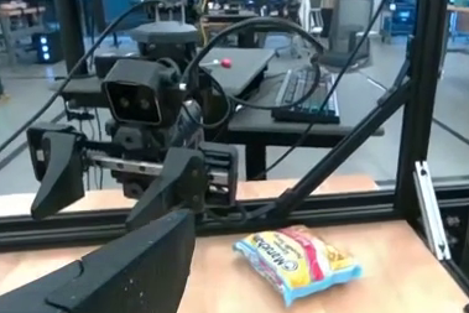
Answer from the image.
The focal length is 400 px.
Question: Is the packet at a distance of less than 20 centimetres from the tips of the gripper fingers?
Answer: no

